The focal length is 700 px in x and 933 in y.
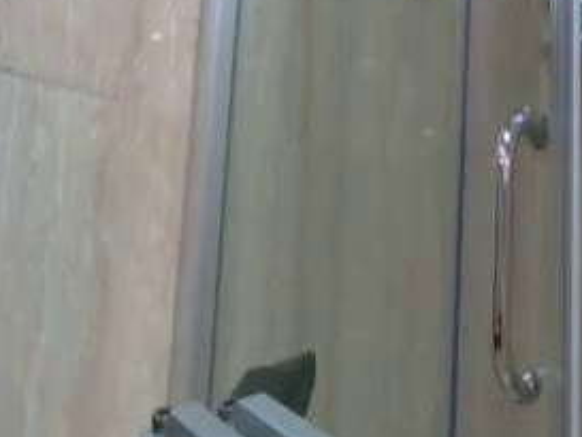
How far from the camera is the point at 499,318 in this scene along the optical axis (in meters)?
0.482

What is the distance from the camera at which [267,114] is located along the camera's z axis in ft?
2.729

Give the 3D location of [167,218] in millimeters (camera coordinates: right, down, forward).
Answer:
(-130, -2, 811)

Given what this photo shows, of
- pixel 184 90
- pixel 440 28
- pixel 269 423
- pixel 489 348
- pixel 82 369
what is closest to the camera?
pixel 269 423

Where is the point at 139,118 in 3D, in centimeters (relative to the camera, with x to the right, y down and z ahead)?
(-15.7, -8.3, 79.6)

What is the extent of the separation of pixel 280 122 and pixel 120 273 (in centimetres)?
21.3

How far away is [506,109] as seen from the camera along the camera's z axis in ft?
1.665

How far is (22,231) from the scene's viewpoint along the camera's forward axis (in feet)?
2.413

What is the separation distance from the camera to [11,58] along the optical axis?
73.2 cm

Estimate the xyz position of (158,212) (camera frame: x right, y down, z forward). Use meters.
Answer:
(-0.138, -0.007, 0.807)

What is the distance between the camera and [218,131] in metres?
0.804

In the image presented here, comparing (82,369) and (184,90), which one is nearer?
(82,369)

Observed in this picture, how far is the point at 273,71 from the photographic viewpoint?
840 millimetres

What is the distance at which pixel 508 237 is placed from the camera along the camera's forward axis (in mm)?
484

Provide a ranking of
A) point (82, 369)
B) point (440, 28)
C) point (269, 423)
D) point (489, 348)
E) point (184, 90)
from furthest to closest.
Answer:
point (184, 90) > point (82, 369) > point (440, 28) > point (489, 348) > point (269, 423)

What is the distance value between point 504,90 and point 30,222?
471mm

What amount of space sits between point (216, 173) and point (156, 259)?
0.304 ft

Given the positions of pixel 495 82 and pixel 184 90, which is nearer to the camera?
pixel 495 82

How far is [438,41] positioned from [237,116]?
0.324 m

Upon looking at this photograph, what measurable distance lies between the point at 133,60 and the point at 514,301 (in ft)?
1.579

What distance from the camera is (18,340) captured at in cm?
73.5

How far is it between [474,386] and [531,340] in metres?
0.050

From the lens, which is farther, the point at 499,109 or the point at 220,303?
the point at 220,303
